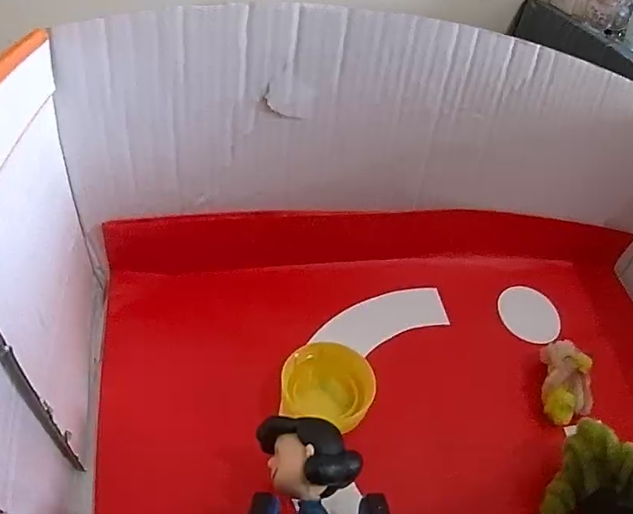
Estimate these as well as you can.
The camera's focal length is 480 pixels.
Tell me the distance from the viewpoint to point x=573, y=258. In meters, please. No need to be exact. Digits only.
Answer:
0.23
Which lies at the greater depth: point x=307, y=336 or point x=44, y=60?
Answer:
point x=307, y=336
Point x=300, y=460 is how far from the camera, in meters? No need to be exact. Digits only.
Answer:
0.11
How much distance separates the camera from point x=114, y=506, in meters? No need to be exact. Digits only.
Answer:
0.12
